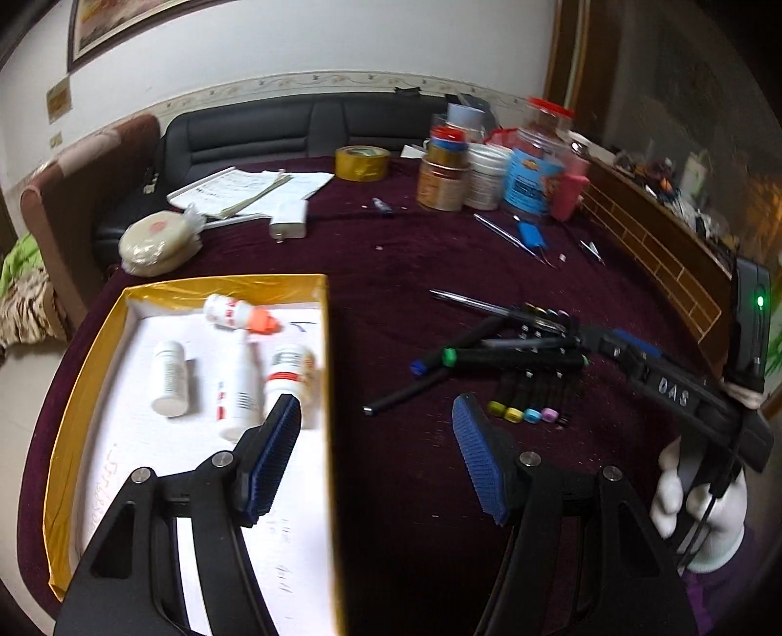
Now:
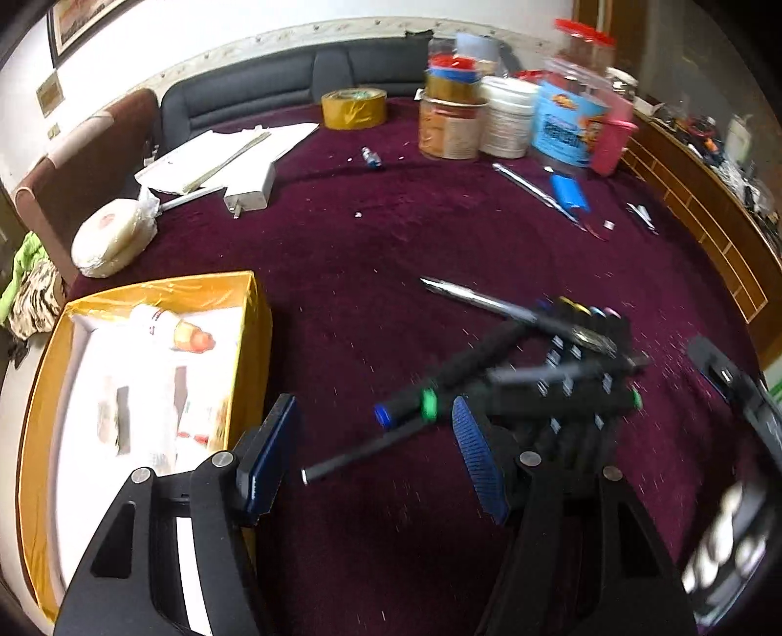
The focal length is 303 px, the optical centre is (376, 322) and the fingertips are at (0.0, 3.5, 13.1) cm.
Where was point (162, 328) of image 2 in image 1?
[239, 312]
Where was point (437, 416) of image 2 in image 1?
[455, 362]
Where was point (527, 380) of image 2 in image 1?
[508, 346]
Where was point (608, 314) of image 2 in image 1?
[560, 313]
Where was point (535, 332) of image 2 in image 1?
[509, 324]
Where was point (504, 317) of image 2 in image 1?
[487, 315]
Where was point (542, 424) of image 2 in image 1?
[521, 372]
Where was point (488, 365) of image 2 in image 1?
[480, 340]
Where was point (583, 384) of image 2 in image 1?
[546, 351]
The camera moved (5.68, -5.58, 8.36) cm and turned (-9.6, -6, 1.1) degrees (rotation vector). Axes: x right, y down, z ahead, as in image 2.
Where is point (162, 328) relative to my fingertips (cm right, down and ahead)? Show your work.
Match in image 1: (239, 312)
Lens distortion: too large to triangulate
Estimated depth: about 17.7 cm
Right of the camera: about -15.3 cm
Down from the camera: about 0.4 cm
From the fingertips = (right, down, depth) - fingertips = (-15.3, 0.4, 17.7) - (0.0, 3.5, 13.1) = (-15.3, -3.1, 4.6) cm
Between the fingers? no
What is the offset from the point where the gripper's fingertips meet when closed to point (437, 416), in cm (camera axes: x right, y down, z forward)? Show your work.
Match in image 1: (455, 362)
Lens distortion: small
With the camera's turn undone = (455, 362) rotated by (9.6, 6, -1.1) degrees = (490, 310)
Disparity in y = 310 - 416 = -106 px
Pixels from centre = 310 - 322 = -12 px
Depth = (focal length * move down - pixels from centre * move ahead) / disparity = (303 * (-5.58) - (-12) * 8.36) / (-106) = (-1690.74 - (-100.32)) / (-106) = -1590.42 / (-106) = 15.0 cm
Right of the camera: about 3.2 cm
Down from the camera: about 4.9 cm
From the fingertips = (right, down, depth) - fingertips = (3.2, 4.9, 15.0) - (0.0, 3.5, 13.1) = (3.2, 1.4, 1.9) cm
Between the fingers? no
